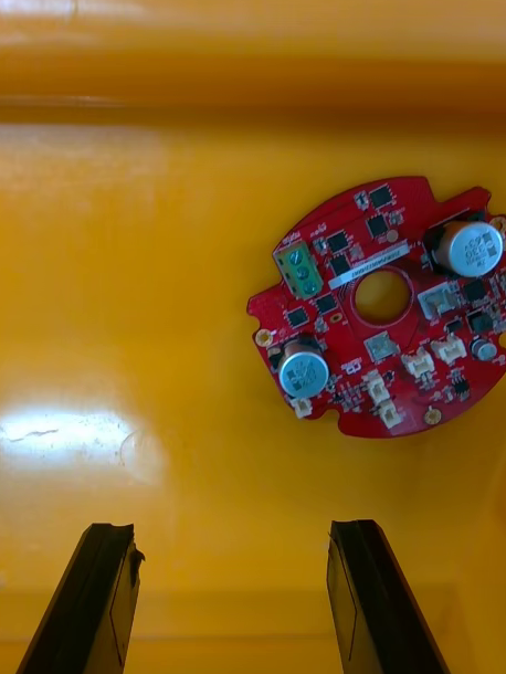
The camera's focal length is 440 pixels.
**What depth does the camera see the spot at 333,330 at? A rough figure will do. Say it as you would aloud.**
fifteen centimetres

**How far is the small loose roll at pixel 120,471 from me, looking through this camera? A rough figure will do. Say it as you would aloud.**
can't see any small loose roll

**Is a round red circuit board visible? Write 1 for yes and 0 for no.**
1

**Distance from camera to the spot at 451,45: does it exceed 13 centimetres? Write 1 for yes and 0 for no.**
0

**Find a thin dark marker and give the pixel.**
thin dark marker not visible

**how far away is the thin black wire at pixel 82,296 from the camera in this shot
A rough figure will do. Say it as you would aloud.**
thin black wire not visible

